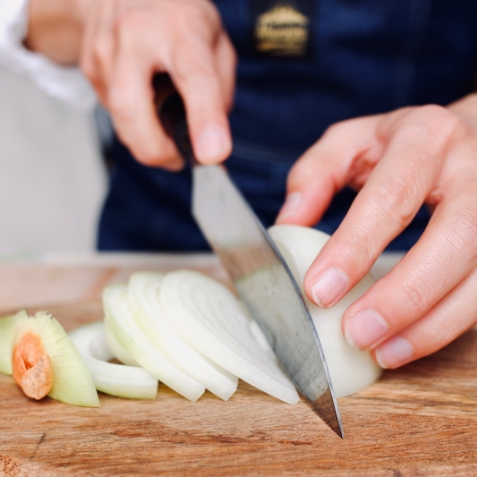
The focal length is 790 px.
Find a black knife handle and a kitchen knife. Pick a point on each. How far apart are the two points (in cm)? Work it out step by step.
Black knife handle: at (173, 114), depth: about 45.6 cm
Kitchen knife: at (252, 264), depth: about 39.9 cm
Gap in the image plane: about 9.8 cm
Depth gap = 45.6 - 39.9 = 5.7 cm
Distance = sqrt(gap in the image plane^2 + depth gap^2) = sqrt(9.8^2 + 5.7^2) = 11.3 cm
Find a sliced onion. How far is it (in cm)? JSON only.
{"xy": [328, 319], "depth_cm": 36.3}
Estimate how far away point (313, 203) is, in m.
0.413
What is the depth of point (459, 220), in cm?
34.5
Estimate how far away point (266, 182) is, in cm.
56.0
